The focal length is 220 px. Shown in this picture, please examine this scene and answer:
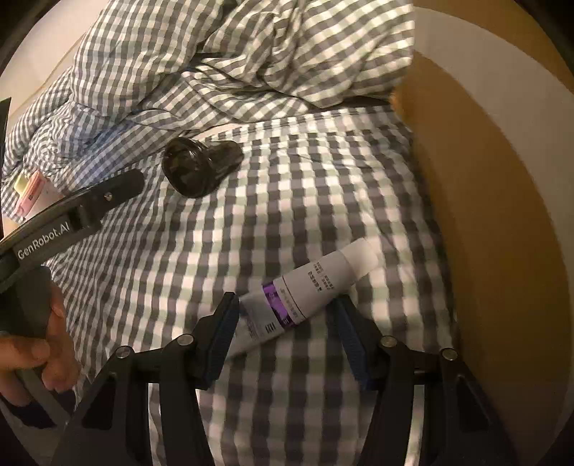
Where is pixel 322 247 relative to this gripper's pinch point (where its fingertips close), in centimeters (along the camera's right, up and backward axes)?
(2.1, 3.2, -0.8)

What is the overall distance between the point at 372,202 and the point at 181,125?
260 millimetres

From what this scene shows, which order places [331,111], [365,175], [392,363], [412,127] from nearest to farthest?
[392,363] < [412,127] < [365,175] < [331,111]

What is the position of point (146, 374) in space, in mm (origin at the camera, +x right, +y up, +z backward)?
(-51, -49, -58)

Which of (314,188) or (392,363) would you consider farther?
(314,188)

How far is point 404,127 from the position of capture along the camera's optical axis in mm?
170

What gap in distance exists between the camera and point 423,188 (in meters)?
0.13

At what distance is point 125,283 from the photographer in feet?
0.52

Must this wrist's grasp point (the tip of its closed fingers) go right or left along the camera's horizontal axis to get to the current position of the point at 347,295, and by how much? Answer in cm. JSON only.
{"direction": "right", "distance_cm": 2.9}

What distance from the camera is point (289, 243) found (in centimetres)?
14.5

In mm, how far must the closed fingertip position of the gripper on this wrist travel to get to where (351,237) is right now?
55

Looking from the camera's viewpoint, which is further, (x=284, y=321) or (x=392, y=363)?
(x=284, y=321)

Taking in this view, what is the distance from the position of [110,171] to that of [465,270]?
1.425ft

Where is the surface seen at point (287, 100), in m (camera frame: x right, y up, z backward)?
(0.001, 0.165, -0.223)

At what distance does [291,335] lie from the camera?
0.12m

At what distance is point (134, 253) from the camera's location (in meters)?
0.17

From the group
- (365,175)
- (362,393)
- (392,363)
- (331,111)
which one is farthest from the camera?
(331,111)

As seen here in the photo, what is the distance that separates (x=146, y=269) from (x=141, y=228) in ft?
0.18

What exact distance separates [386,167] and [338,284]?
0.10m

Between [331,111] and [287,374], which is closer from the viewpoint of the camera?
[287,374]

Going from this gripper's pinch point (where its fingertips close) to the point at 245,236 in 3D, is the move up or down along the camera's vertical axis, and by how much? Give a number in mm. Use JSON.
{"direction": "up", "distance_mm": 40}

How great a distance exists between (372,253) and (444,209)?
0.05 meters

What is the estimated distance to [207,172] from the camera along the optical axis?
0.17 m

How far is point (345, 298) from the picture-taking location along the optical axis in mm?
106

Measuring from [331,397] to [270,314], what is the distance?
5.7 centimetres

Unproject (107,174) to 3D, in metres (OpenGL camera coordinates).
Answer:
(-0.300, 0.110, -0.267)

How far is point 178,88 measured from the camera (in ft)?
0.70
